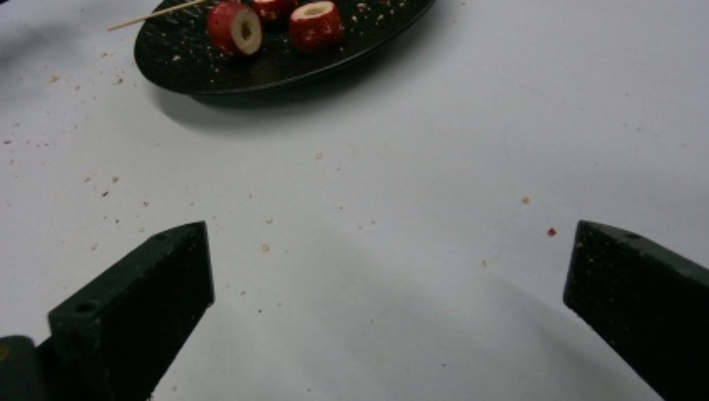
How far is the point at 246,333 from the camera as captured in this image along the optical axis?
0.13 meters

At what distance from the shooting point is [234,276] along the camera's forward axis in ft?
0.47

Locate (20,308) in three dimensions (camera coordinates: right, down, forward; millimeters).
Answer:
(-143, 47, 155)

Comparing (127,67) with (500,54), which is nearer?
(500,54)

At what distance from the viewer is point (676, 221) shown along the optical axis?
0.12 m

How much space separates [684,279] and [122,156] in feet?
0.79

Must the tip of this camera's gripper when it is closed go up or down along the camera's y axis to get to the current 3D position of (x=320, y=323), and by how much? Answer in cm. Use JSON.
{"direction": "down", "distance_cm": 3.6}

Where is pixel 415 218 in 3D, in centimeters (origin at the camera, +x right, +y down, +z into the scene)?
(2.4, 0.7, 14.3)

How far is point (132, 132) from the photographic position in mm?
218

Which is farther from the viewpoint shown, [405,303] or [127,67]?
[127,67]

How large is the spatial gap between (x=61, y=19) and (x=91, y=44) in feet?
0.34

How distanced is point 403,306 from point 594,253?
61mm

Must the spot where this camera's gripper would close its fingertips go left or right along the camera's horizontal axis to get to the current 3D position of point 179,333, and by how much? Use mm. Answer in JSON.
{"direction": "left", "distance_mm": 45}

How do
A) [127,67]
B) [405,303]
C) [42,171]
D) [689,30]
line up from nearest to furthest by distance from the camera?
[405,303] < [689,30] < [42,171] < [127,67]

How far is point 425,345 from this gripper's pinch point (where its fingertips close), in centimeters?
4.1

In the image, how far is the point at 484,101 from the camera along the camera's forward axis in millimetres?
174

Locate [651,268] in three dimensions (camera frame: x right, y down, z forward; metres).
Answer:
(0.055, 0.013, 0.067)

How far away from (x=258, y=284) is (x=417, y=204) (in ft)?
0.23

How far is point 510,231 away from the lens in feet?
0.43

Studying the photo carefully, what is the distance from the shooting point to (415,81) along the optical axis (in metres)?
0.19

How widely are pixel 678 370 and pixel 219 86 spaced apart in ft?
0.66

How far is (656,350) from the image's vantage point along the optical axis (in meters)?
0.07

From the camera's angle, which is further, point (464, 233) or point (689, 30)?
point (689, 30)

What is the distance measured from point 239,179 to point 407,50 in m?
0.12

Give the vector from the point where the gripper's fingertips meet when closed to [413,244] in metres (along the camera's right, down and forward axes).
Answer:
(0.014, 0.010, 0.023)

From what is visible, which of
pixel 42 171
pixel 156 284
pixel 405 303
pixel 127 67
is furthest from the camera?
pixel 127 67

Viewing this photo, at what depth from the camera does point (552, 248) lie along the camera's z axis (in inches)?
4.89
